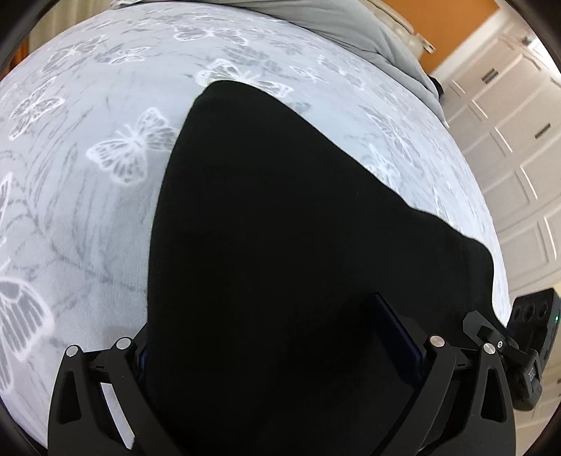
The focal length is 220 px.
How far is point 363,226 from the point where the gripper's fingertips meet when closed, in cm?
7.3

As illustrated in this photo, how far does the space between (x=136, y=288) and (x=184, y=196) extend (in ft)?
0.177

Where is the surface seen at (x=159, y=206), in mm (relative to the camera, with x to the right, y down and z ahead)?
(-62, -15, 98)

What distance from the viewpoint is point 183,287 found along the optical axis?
84 mm

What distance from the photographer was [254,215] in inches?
4.45

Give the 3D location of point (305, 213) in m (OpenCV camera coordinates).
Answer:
(0.014, -0.013, 0.128)

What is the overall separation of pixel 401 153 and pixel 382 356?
0.971 feet

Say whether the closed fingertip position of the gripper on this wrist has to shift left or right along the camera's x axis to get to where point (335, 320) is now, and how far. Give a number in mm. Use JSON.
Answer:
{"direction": "right", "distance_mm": 30}

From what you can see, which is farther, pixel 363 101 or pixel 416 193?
pixel 363 101

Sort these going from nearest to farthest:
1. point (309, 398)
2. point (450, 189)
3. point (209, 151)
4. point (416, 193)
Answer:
1. point (309, 398)
2. point (209, 151)
3. point (416, 193)
4. point (450, 189)

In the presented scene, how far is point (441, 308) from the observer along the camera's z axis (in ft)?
0.493

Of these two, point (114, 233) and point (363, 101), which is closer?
point (114, 233)

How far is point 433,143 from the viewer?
1.483ft

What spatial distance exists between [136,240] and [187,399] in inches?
3.33

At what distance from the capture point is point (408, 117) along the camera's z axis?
0.435m

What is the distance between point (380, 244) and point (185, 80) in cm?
23.6

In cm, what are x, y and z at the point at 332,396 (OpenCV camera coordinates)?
(2.8, 9.0, 9.5)

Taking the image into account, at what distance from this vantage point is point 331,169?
6.01 inches

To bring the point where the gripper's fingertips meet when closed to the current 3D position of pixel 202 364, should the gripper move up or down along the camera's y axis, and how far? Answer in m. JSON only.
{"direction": "down", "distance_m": 0.019}

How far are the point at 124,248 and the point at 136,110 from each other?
0.121m

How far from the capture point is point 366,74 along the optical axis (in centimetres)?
47.6

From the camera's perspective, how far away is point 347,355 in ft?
0.351

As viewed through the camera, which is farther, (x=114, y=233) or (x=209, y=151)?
(x=209, y=151)

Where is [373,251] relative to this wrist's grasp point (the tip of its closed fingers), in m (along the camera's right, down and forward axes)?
(0.063, -0.024, 0.009)

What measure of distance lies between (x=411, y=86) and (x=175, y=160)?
3.950 feet

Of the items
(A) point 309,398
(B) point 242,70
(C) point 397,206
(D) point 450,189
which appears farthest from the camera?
(D) point 450,189

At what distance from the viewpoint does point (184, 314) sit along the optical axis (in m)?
0.080
